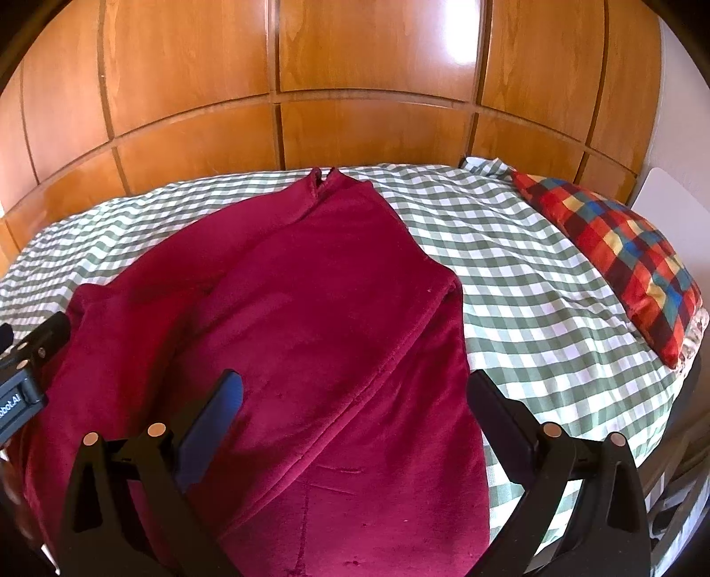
Query: Depth order question: does the spot at (300, 116) come after the spot at (310, 298) going away from the camera? Write 1 for yes and 0 for no.
Result: 1
Query: Find the real distance, not the image one, between the spot at (349, 450) and the spot at (279, 302). (in centimeters)
Result: Approximately 11.8 cm.
Query: Locate a maroon garment with one point.
Result: (311, 355)
